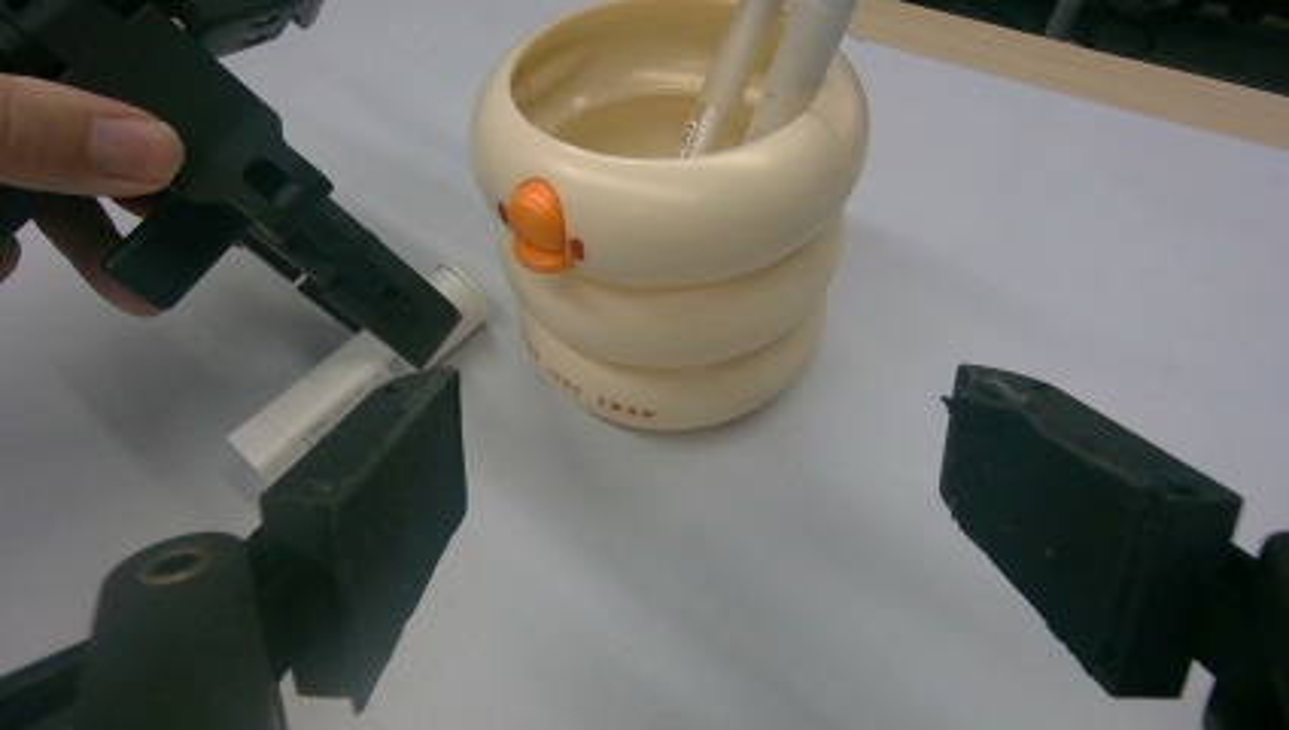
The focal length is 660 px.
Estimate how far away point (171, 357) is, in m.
0.244
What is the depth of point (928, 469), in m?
0.200
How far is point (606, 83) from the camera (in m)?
0.205
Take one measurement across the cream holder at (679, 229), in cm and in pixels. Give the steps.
Real size ≈ 8.1 cm
Edges: (500, 215), (843, 215)
Apparent size = 843 - 500 = 343 px
